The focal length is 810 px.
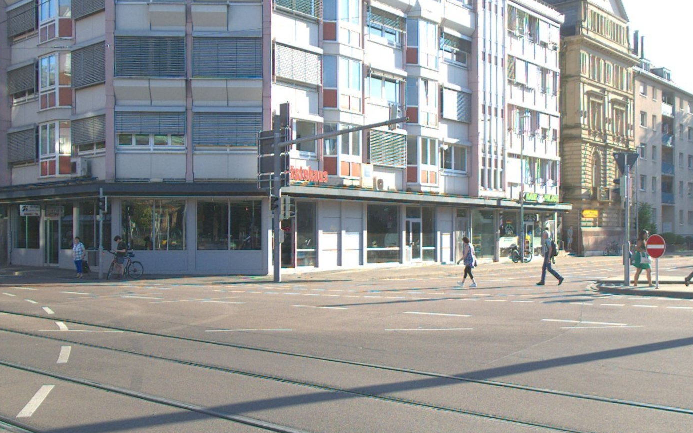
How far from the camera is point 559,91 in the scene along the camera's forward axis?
61.7m

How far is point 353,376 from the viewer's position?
9.28 meters

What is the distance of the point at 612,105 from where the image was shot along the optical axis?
66599 millimetres

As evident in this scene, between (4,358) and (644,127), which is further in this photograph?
(644,127)

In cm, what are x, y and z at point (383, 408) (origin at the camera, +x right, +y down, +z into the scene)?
(35, 171, 750)

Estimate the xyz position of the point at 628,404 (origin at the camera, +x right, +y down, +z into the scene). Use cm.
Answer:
(273, 174, 779)

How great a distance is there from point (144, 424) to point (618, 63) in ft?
219

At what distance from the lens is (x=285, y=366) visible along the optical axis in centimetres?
994

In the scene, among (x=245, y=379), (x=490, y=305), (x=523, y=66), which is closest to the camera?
(x=245, y=379)

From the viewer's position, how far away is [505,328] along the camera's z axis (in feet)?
44.4

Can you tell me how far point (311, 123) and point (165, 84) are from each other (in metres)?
6.87

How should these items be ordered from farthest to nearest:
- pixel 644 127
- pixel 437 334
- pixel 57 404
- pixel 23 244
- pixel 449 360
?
1. pixel 644 127
2. pixel 23 244
3. pixel 437 334
4. pixel 449 360
5. pixel 57 404

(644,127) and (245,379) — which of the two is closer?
(245,379)

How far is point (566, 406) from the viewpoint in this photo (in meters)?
7.64

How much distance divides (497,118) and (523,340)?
3885 centimetres

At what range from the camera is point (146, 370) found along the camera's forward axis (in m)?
9.72

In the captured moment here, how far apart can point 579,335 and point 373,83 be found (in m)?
32.9

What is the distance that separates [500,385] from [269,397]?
2569 millimetres

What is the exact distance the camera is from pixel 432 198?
4280 cm

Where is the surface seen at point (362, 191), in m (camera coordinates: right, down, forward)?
(0.75, -1.16, 38.22)

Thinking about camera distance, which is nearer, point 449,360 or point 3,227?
point 449,360

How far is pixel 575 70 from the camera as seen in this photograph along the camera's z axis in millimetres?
61648

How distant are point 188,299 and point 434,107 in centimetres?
2691
